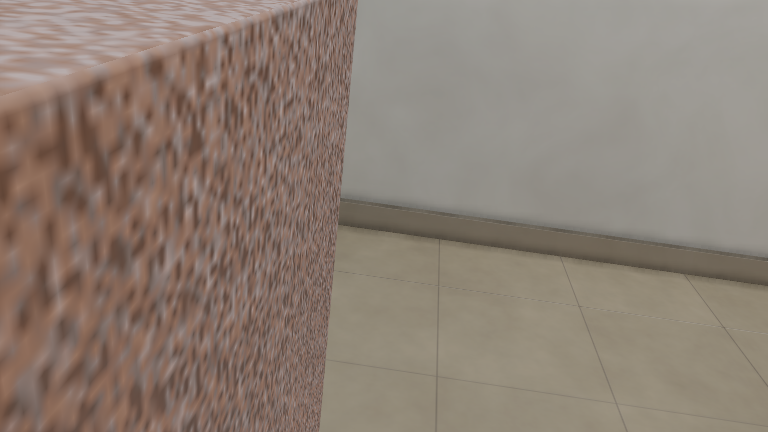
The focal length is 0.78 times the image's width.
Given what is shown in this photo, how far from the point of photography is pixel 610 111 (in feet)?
6.199

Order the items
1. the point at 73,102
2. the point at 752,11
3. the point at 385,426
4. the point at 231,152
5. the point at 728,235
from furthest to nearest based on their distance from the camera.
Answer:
the point at 728,235 > the point at 752,11 > the point at 385,426 > the point at 231,152 > the point at 73,102

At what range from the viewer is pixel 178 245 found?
0.111 metres

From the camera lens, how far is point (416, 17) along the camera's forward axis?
183.1cm

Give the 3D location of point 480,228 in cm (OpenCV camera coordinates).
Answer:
(32.9, 4.3, 205.6)

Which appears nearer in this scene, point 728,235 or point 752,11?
point 752,11

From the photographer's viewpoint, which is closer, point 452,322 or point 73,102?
point 73,102

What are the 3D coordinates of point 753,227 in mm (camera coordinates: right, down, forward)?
(1224, 38, 1996)

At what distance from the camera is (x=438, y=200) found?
2062mm

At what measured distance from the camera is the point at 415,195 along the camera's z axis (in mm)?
2062

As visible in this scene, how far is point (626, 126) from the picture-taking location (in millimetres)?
1903

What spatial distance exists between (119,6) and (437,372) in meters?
1.372

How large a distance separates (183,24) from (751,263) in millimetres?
2293

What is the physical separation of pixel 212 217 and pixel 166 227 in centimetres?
2.4

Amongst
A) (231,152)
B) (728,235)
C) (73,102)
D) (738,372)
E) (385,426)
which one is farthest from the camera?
(728,235)

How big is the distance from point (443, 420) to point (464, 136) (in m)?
0.985

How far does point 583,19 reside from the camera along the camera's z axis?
5.873 feet

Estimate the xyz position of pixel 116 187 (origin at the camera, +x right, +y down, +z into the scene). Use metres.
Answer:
(-0.038, -0.004, 0.085)

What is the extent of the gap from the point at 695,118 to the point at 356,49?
107.7 cm

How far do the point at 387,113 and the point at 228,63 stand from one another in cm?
185.8

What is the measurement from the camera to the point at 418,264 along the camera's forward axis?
1.902 metres

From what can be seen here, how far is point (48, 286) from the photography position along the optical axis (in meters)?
0.072

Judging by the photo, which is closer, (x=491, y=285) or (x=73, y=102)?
(x=73, y=102)
